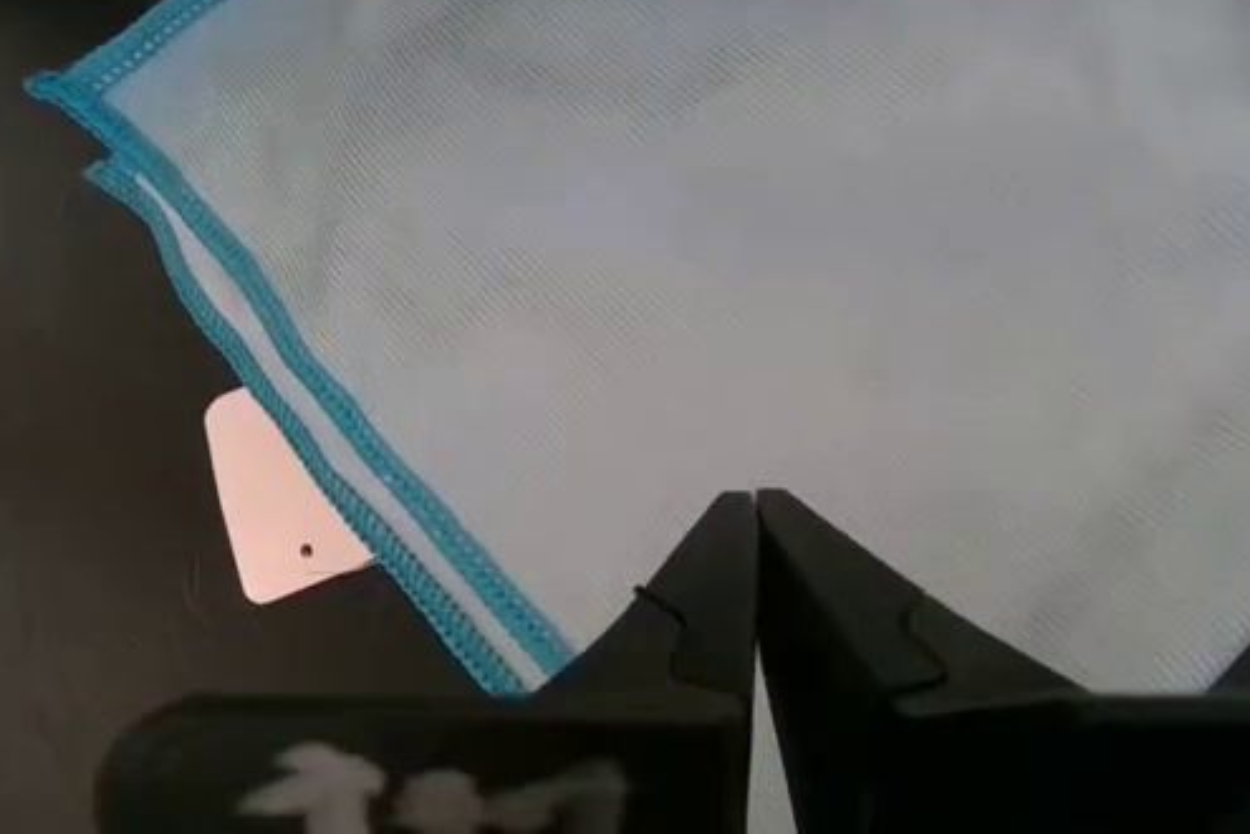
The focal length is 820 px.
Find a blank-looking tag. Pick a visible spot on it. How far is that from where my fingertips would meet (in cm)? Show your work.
Where the fingertips would meet: pixel (750, 524), depth ~ 10.9 cm
Blank-looking tag: pixel (271, 504), depth ~ 18.8 cm
Ahead = object depth - fingertip depth = 18.8 - 10.9 = 7.9 cm
Right of the fingertips ~ -10.2 cm
Down from the fingertips ~ 0.9 cm
Straight-line distance = sqrt(ahead**2 + right**2 + down**2) = sqrt(7.9**2 + (-10.2)**2 + 0.9**2) = 12.9 cm
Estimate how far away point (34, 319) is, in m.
0.209
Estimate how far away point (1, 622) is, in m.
0.194
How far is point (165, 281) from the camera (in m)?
0.204
